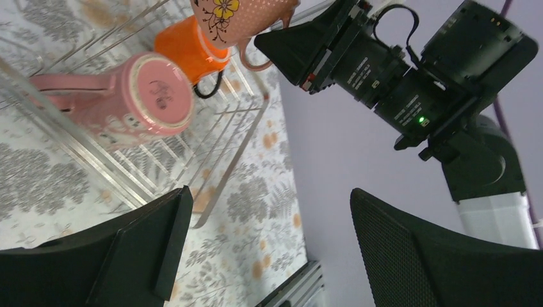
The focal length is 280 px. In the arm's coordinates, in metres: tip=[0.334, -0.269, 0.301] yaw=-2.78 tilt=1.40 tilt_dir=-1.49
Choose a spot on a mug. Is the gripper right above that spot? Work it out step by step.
Mug: pixel (129, 103)
Spot straight below the gripper: (41, 223)
Error right in the image ≈ -0.009 m, ignoring height (the point only appears right of the landing spot because of the viewpoint)
Error up in the image ≈ 0.097 m
Image right, in the arm's axes = (cos(yaw), sin(yaw)) = (cos(-2.78), sin(-2.78)) = (-0.935, -0.354)
Image up, in the arm's axes = (-sin(yaw), cos(yaw)) = (0.354, -0.935)
Move = error right × image right + error up × image up = -0.009 × (-0.935, -0.354) + 0.097 × (0.354, -0.935) = (0.043, -0.088) m
Target = tip + move = (0.334, -0.269) + (0.043, -0.088) = (0.377, -0.357) m
Length of the move = √(0.043² + (-0.088)²) = 0.098 m
Lined up (within 0.02 m)? 0.098 ≥ 0.02, so no
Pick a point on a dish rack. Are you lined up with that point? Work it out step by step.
Dish rack: pixel (191, 159)
Spot straight below the gripper: (41, 223)
Error right in the image ≈ 0.185 m
Error up in the image ≈ 0.130 m
Image right, in the arm's axes = (cos(yaw), sin(yaw)) = (cos(-2.78), sin(-2.78)) = (-0.935, -0.354)
Image up, in the arm's axes = (-sin(yaw), cos(yaw)) = (0.354, -0.935)
Move = error right × image right + error up × image up = 0.185 × (-0.935, -0.354) + 0.130 × (0.354, -0.935) = (-0.127, -0.187) m
Target = tip + move = (0.334, -0.269) + (-0.127, -0.187) = (0.207, -0.456) m
Length of the move = √((-0.127)² + (-0.187)²) = 0.226 m
Lined up (within 0.02 m)? 0.226 ≥ 0.02, so no
